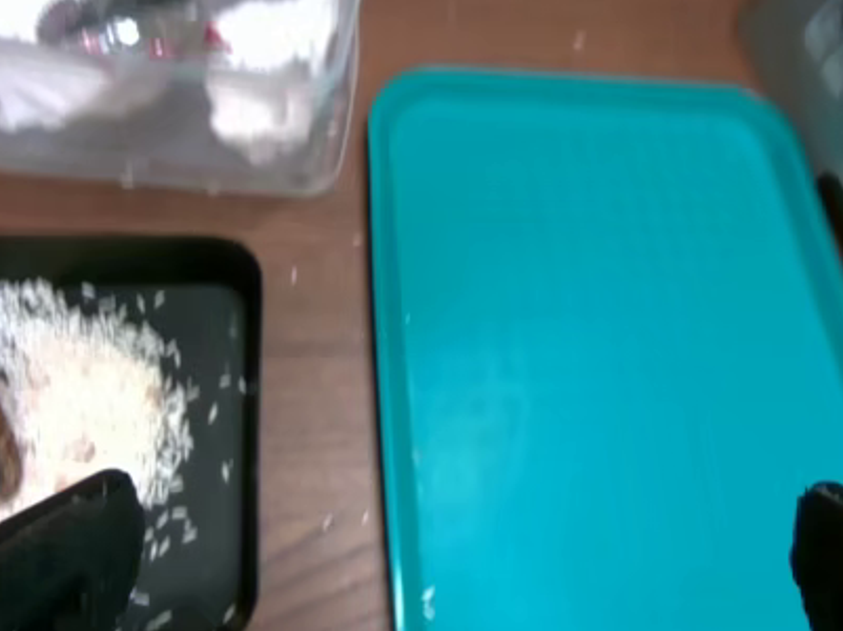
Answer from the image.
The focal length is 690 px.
20 cm forward along the gripper axis — would that still leave it short of the teal tray seen at [629, 383]?
Yep.
In order to align with the teal tray seen at [629, 383], should the arm translate left or right?
Right.
